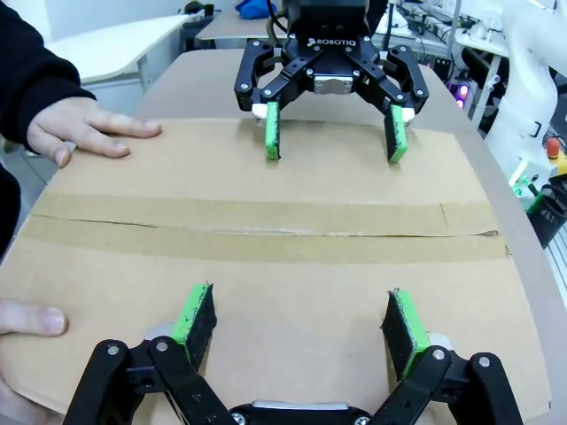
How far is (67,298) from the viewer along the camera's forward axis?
0.489ft

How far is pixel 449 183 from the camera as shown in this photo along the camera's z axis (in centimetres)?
20.7

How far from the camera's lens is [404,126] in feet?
0.74

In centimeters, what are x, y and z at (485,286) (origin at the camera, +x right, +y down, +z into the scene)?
(11.3, 3.9, 15.3)

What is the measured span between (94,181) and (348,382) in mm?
224

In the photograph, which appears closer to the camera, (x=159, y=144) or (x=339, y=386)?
(x=339, y=386)

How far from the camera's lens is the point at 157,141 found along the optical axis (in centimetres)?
25.3

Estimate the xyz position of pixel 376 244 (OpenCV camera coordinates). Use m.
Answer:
(0.053, 0.016, 0.179)

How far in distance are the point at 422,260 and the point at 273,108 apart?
0.474ft

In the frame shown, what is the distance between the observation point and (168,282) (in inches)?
6.55

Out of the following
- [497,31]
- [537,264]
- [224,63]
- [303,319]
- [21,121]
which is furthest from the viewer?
[497,31]

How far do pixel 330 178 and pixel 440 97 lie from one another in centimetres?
46.7

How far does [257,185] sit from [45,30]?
1607 millimetres

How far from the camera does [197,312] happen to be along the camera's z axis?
4.63 inches

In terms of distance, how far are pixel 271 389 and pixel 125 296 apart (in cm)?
9.4

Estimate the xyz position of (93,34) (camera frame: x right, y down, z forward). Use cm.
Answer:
(-75.8, -73.0, 97.1)

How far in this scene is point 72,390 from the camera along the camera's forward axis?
0.11 m

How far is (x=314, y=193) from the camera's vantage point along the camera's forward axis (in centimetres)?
20.6

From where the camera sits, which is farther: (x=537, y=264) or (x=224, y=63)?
(x=224, y=63)

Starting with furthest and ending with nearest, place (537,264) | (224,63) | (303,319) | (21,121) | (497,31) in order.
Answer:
(497,31) > (224,63) > (537,264) > (21,121) > (303,319)

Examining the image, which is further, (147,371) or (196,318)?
(196,318)

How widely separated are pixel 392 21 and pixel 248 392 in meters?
1.63

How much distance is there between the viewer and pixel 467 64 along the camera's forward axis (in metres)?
1.69
